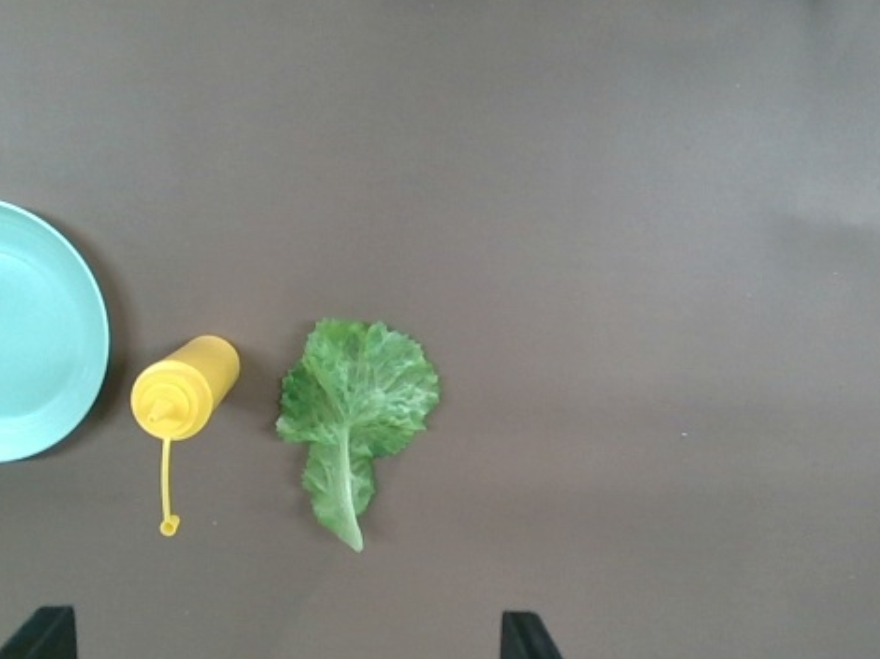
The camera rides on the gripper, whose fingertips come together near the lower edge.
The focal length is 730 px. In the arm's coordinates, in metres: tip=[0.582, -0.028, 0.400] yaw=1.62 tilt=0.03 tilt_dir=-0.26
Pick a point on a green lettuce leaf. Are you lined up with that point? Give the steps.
Green lettuce leaf: pixel (361, 391)
Where the gripper would land: (327, 372)
Error right in the image ≈ 0.025 m
Error up in the image ≈ -0.015 m
Image right, in the arm's axes = (cos(yaw), sin(yaw)) = (cos(1.62), sin(1.62)) = (-0.049, 0.999)
Image up, in the arm's axes = (-sin(yaw), cos(yaw)) = (-0.999, -0.049)
Move = error right × image right + error up × image up = 0.025 × (-0.049, 0.999) + (-0.015) × (-0.999, -0.049) = (0.014, 0.026) m
Goal = tip + move = (0.582, -0.028) + (0.014, 0.026) = (0.596, -0.002) m
Distance to move = √(0.014² + 0.026²) = 0.030 m
Lined up (within 0.02 m)? 0.030 ≥ 0.02, so no
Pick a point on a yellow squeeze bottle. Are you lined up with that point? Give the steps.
Yellow squeeze bottle: pixel (178, 391)
Where the gripper would land: (327, 372)
Error right in the image ≈ -0.084 m
Error up in the image ≈ 0.009 m (as if seen from straight overhead; perspective puts the point's pixel below the landing spot)
Image right, in the arm's axes = (cos(yaw), sin(yaw)) = (cos(1.62), sin(1.62)) = (-0.049, 0.999)
Image up, in the arm's axes = (-sin(yaw), cos(yaw)) = (-0.999, -0.049)
Move = error right × image right + error up × image up = -0.084 × (-0.049, 0.999) + 0.009 × (-0.999, -0.049) = (-0.005, -0.084) m
Goal = tip + move = (0.582, -0.028) + (-0.005, -0.084) = (0.577, -0.112) m
Distance to move = √((-0.005)² + (-0.084)²) = 0.084 m
Lined up (within 0.02 m)? 0.084 ≥ 0.02, so no
